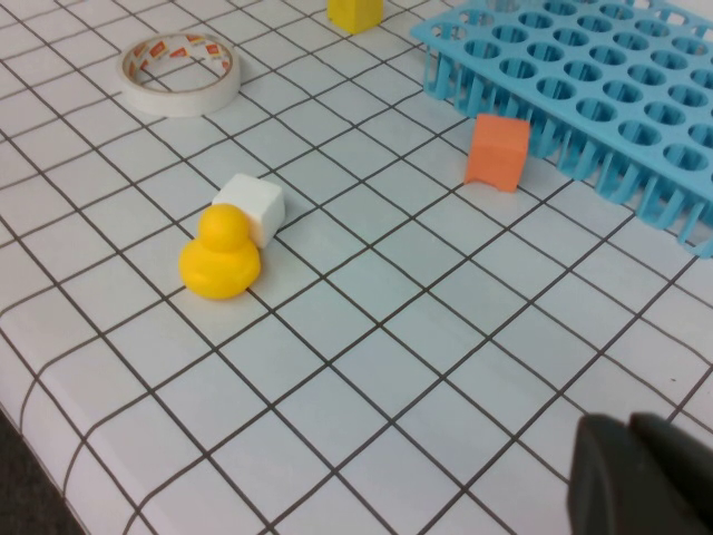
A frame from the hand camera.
**What depth would a depth sensor at the camera report for the yellow duck seen at 221,254? Reply in plain English.**
The range from the camera to the yellow duck seen at 221,254 is 15.1 inches.

**Distance from camera: which is greater, the gridded table seen at 368,369 or the rack seen at 579,78? Reply in plain English.**
Of the gridded table seen at 368,369 and the rack seen at 579,78, the one with the larger depth is the rack.

**How far off is the rack seen at 579,78 from the yellow duck seen at 221,254? Reply in plain English.**
The rack seen at 579,78 lies at a distance from the yellow duck seen at 221,254 of about 12.1 inches.

**From where the camera is, is point 136,362 the more distant one compared to point 193,126? Answer yes or no.**
no

**Looking at this photo, what's the depth of point 452,454? Reply in plain English.**
In this image, the depth of point 452,454 is roughly 13.0 inches.

